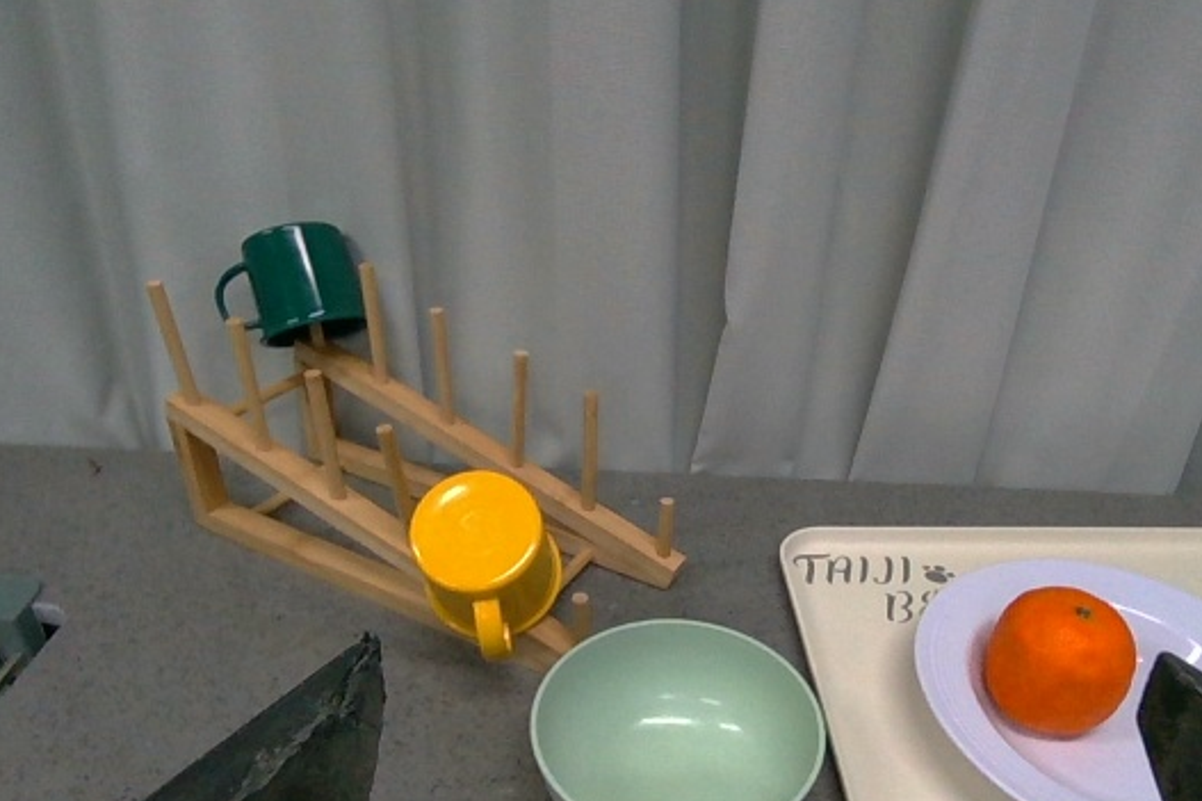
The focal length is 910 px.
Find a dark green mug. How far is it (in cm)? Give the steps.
Position in the image: (297, 261)
Endpoints: (274, 226), (296, 335)
Apparent span = √((296 − 274)² + (335 − 226)²) = 111 px
Physical span ≈ 7.3 cm
Depth = focal length × physical span ÷ apparent span = 910 × 7.3 ÷ 111 = 59.8 cm
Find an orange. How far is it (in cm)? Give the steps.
Position in the image: (1064, 649)
Endpoints: (1033, 729), (1087, 593)
Apparent span = √((1087 − 1033)² + (729 − 593)²) = 146 px
Physical span ≈ 7.7 cm
Depth = focal length × physical span ÷ apparent span = 910 × 7.7 ÷ 146 = 48.0 cm
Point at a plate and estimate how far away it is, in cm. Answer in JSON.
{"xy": [1089, 783], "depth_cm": 47.2}
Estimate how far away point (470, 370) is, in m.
0.672
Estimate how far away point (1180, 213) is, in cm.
61.1
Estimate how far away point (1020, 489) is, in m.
0.735
